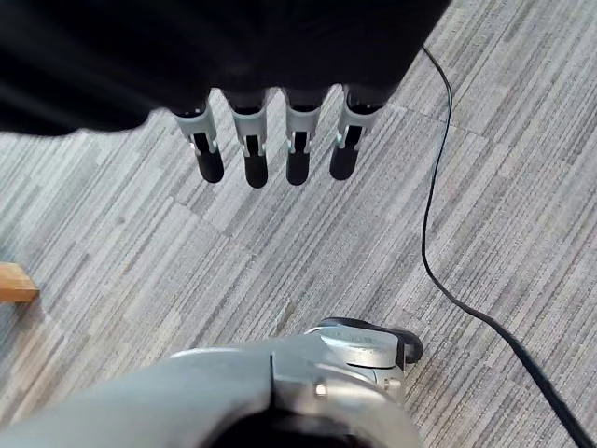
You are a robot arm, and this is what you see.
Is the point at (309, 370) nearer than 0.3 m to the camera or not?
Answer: yes
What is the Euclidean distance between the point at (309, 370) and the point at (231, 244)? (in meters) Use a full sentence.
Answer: In the real scene, the point at (309, 370) and the point at (231, 244) are separated by 0.550 m, point to point.
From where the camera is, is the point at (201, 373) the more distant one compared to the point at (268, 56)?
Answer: yes
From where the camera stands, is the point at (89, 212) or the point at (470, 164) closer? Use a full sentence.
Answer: Between the point at (89, 212) and the point at (470, 164), the one closer to the camera is the point at (470, 164).
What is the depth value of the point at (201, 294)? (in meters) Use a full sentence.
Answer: From where the picture was taken, the point at (201, 294) is about 0.648 m away.
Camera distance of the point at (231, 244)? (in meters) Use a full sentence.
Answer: Along the camera's viewing axis, the point at (231, 244) is 0.655 m out.
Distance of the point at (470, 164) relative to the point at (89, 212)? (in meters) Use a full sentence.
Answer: The direct distance between the point at (89, 212) and the point at (470, 164) works out to 0.910 m.
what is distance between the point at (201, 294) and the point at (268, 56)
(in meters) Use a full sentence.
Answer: In the real scene, the point at (201, 294) and the point at (268, 56) are separated by 0.627 m, point to point.
